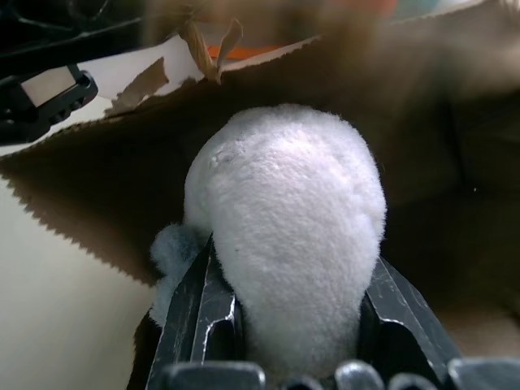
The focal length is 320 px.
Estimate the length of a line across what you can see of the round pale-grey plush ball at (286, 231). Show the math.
Physical size ≈ 4.9 cm
Edges: (245, 317), (340, 119)
Apparent size = sqrt((340 - 245)^2 + (317 - 119)^2) = 220 px
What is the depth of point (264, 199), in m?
0.06
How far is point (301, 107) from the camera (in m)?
0.08
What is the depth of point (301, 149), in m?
0.07
